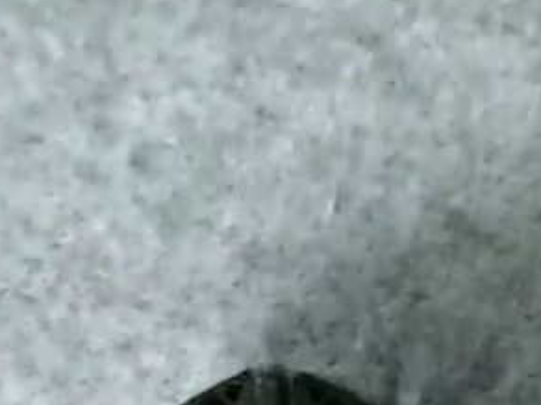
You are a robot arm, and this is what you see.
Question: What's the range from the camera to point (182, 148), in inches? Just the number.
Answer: 4.2

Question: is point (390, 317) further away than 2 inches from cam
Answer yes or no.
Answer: Yes.

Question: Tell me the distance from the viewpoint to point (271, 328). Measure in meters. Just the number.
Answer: 0.116

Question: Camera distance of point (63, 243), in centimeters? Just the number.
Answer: 11.2

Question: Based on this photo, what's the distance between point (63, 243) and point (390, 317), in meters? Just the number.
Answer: 0.045

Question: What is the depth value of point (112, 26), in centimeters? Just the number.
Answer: 10.2

